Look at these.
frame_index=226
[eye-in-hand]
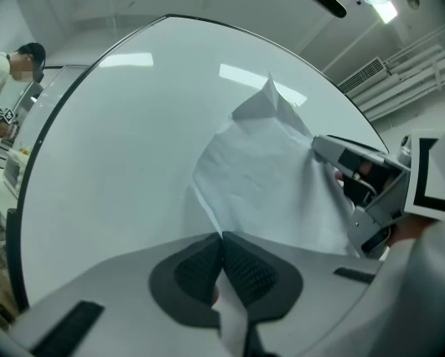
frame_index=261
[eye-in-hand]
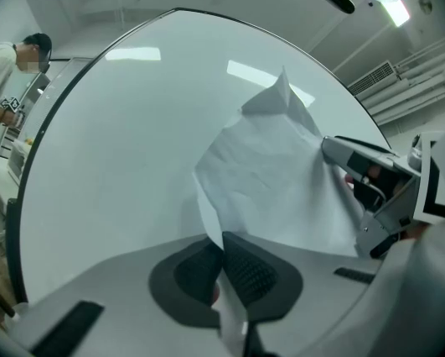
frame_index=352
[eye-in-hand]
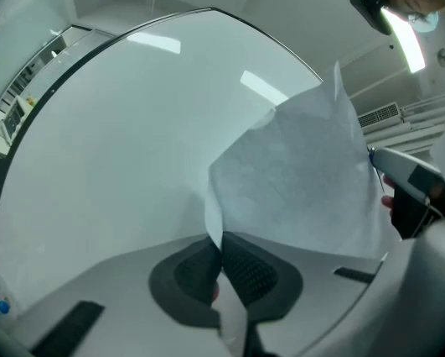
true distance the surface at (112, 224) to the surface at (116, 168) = 45 millimeters
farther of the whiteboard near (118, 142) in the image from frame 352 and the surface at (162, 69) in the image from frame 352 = the surface at (162, 69) in the image from frame 352
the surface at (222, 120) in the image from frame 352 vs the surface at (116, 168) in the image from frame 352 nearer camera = the surface at (116, 168) in the image from frame 352
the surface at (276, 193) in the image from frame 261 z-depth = 130 millimeters
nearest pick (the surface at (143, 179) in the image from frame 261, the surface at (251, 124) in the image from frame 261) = the surface at (143, 179) in the image from frame 261
